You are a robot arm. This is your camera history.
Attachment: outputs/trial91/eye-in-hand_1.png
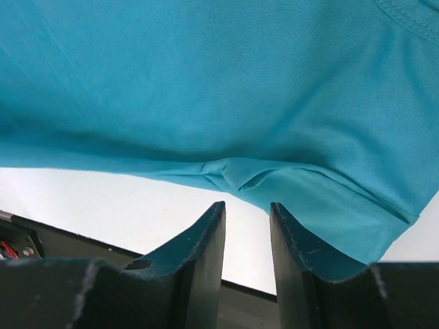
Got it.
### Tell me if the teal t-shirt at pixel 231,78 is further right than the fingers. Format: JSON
{"estimate": false}

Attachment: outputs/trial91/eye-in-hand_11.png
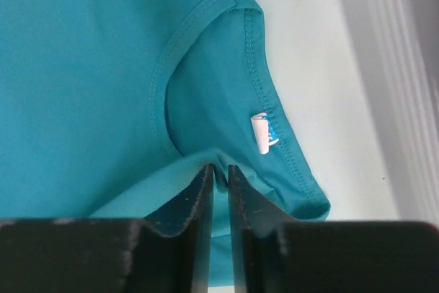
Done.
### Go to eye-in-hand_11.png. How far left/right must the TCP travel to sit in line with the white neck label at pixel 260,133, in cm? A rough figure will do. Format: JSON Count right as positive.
{"right_cm": 3}

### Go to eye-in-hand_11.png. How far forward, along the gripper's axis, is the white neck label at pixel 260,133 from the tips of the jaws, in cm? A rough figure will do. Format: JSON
{"estimate_cm": 5}

